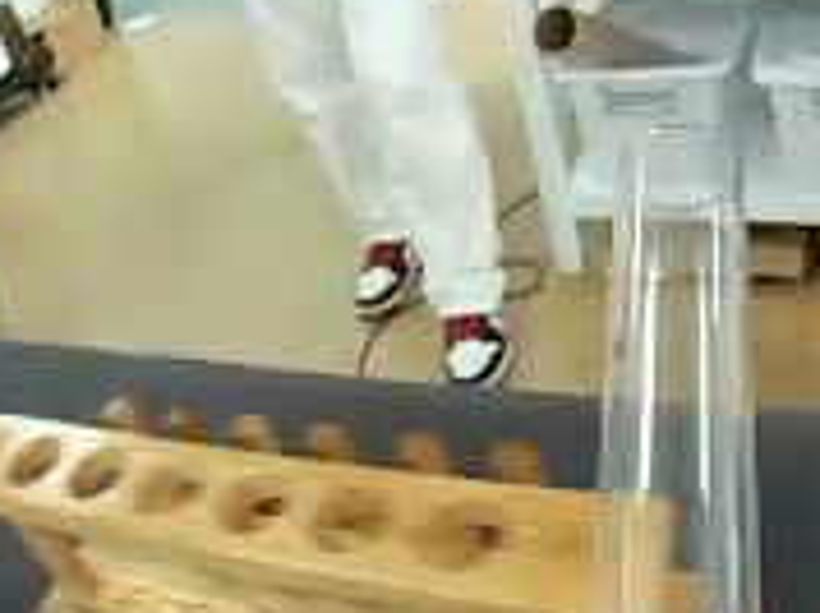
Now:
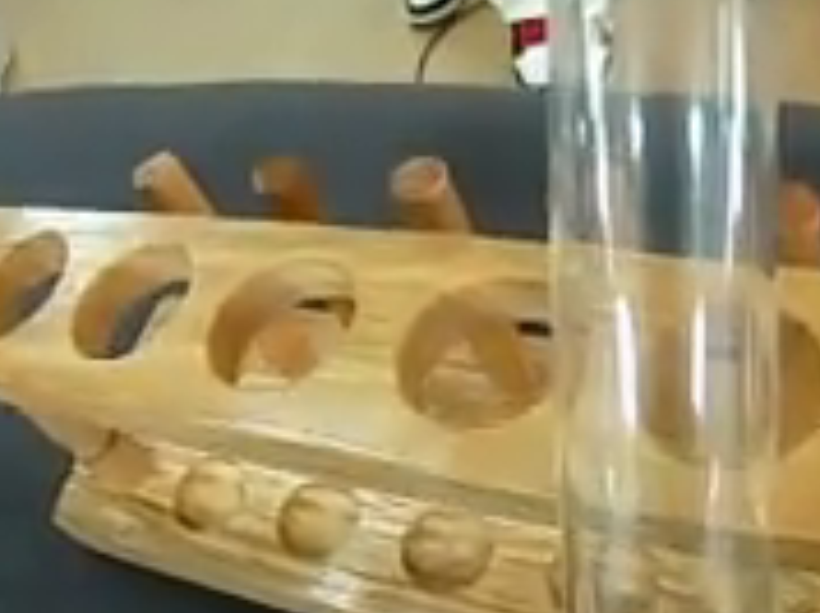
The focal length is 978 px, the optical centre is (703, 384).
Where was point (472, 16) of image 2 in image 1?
[410, 310]
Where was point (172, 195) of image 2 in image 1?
[127, 425]
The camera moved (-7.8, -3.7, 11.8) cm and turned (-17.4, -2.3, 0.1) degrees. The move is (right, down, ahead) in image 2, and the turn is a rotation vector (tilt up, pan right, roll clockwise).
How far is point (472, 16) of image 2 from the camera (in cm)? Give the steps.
Same point in image 1: (410, 310)
Lens distortion: too large to triangulate
Estimated depth ~ 153.1 cm
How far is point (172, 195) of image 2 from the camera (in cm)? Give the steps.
Same point in image 1: (127, 425)
Lens distortion: too large to triangulate
Estimated depth ~ 16.0 cm
